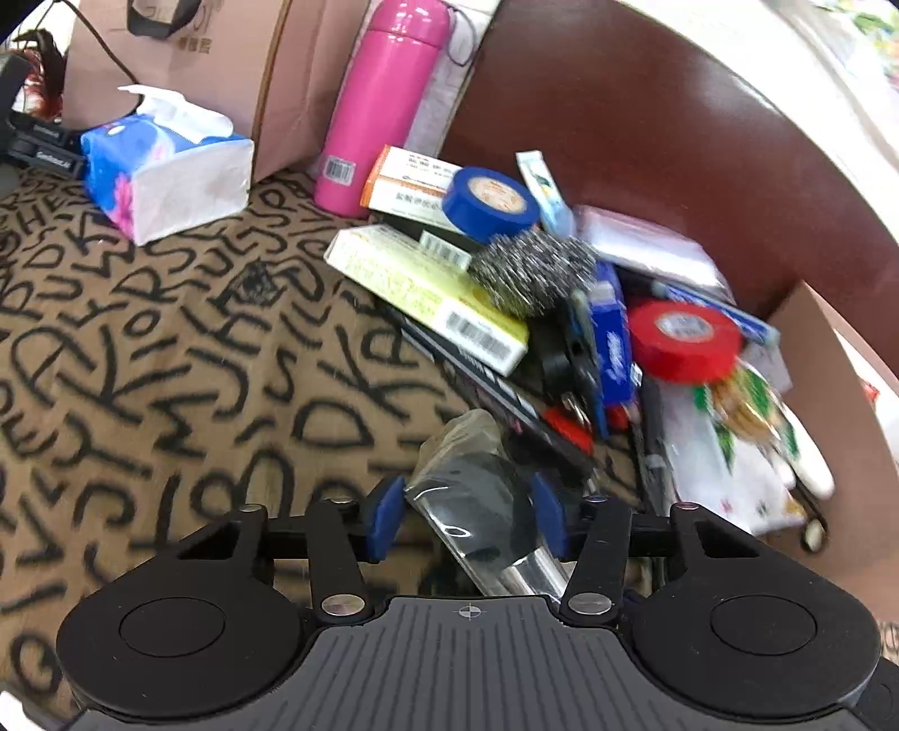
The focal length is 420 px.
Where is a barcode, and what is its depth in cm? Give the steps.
Location: (457, 323)
Endpoints: (448, 318), (508, 355)
Apparent size = sqrt((508 - 448)^2 + (355 - 318)^2) = 70 px
True size ≈ 3.8 cm
Distance = focal length * true size / apparent size = 420 * 3.8 / 70 = 22.8 cm
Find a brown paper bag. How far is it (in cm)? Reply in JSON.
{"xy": [267, 64], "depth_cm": 20.2}
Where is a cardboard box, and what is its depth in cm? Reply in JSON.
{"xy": [822, 371], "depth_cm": 24.1}
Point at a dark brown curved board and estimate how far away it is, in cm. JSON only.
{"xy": [641, 125], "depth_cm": 27.1}
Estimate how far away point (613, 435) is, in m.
0.24
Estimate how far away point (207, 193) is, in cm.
22.6
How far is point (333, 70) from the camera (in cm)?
27.1
